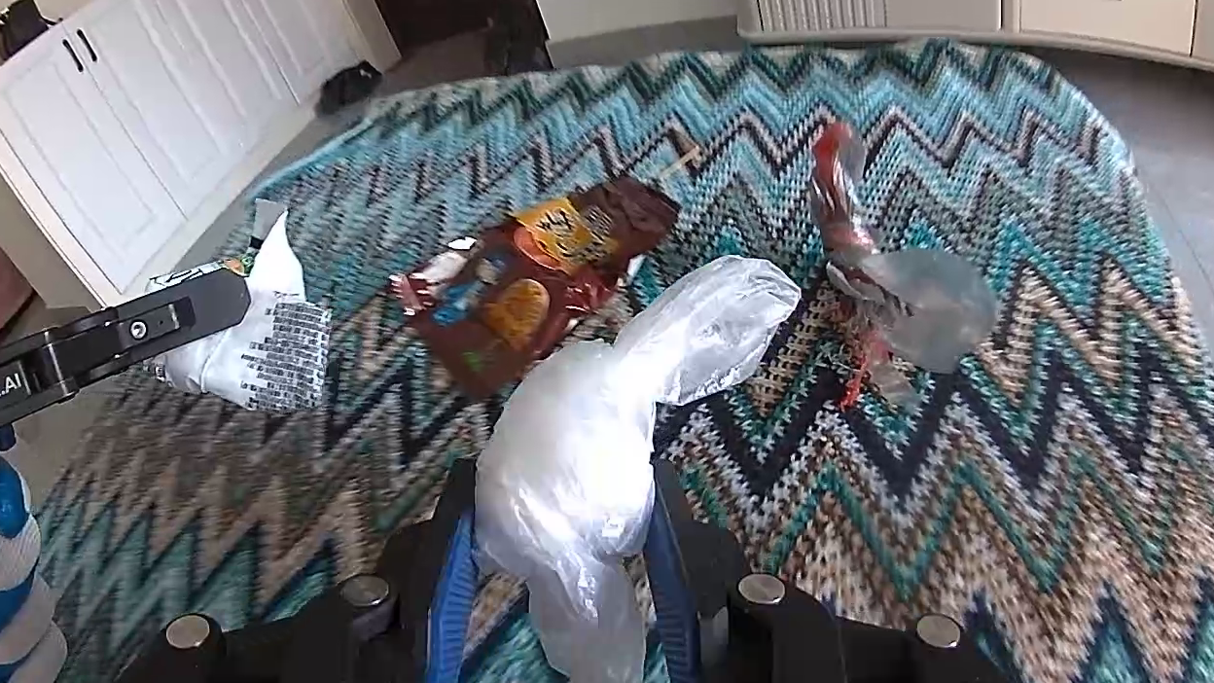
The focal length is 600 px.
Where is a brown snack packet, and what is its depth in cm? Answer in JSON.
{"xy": [542, 279], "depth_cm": 25.0}
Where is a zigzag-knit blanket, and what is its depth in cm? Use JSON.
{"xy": [1009, 524], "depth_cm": 13.0}
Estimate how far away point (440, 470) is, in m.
0.21
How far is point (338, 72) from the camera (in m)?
2.29
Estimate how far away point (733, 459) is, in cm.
18.0
